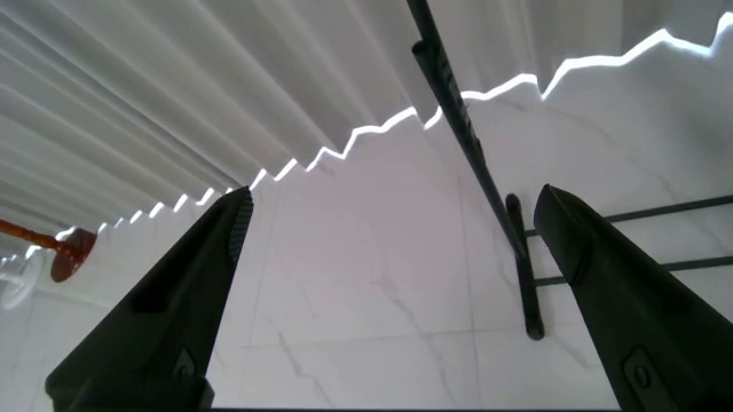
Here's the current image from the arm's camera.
For my depth test, please say which of point (542, 151) and point (238, 159) is the farther object.
Point (238, 159).
Would you say point (37, 215) or point (99, 76) is farther from the camera?
Point (37, 215).
which of point (34, 314) and point (606, 148) does the camera see from farther away
Point (34, 314).
